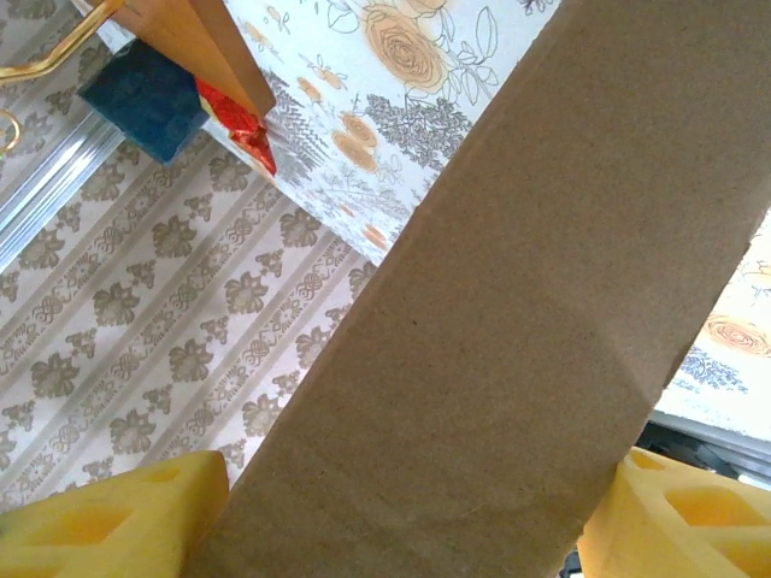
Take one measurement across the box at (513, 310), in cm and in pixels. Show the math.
Actual size: about 5.1 cm
Edge pixels: (400, 237), (655, 401)
Size in the image = sqrt((655 - 400)^2 + (401 - 237)^2) = 303 px
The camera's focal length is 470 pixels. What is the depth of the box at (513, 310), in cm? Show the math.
Distance from the camera = focal length * actual size / size in the image = 470 * 5.1 / 303 = 7.9 cm
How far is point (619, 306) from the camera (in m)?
0.077
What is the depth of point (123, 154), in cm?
72.6
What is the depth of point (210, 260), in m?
0.740
